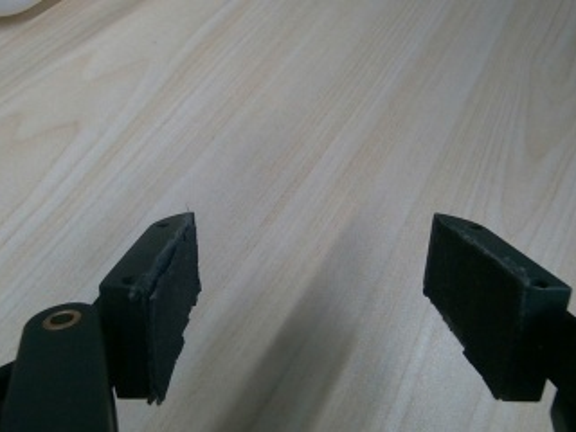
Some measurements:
**Estimate the true distance between the spot at (x=562, y=333) and the spot at (x=400, y=288).**
7.1 cm.

**From the camera, how far is the spot at (x=562, y=333)?**
6.9 cm.

**Does the spot at (x=400, y=288) or the spot at (x=180, y=260) sit farther from the camera?**
The spot at (x=400, y=288).

**What is the distance between the camera and the spot at (x=53, y=321)?**
6.6 cm.

**Quick one: depth of the spot at (x=247, y=413)?**
11.7 cm.

**Next, the distance between the spot at (x=180, y=260) and the spot at (x=263, y=38).**
13.6 cm.

